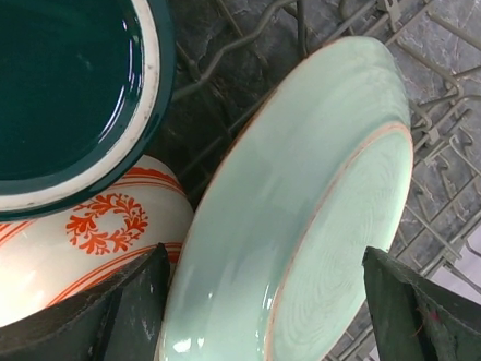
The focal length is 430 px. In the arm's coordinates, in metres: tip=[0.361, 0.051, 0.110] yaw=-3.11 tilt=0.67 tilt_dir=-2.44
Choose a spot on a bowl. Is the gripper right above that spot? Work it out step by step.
Bowl: pixel (308, 190)
Going straight down, the gripper lands at: (265, 255)
Offset right in the image ≈ 0.017 m
Offset up in the image ≈ 0.020 m
Image right, in the arm's axes = (cos(yaw), sin(yaw)) = (cos(-3.11), sin(-3.11)) = (-1.000, -0.032)
Image up, in the arm's axes = (-sin(yaw), cos(yaw)) = (0.032, -1.000)
Move = offset right · image right + offset up · image up = 0.017 · (-1.000, -0.032) + 0.020 · (0.032, -1.000) = (-0.016, -0.021) m
Goal = tip + move = (0.361, 0.051) + (-0.016, -0.021) = (0.345, 0.030) m
Distance to move = √((-0.016)² + (-0.021)²) = 0.026 m
Lined up (within 0.02 m)? 0.026 ≥ 0.02, so no
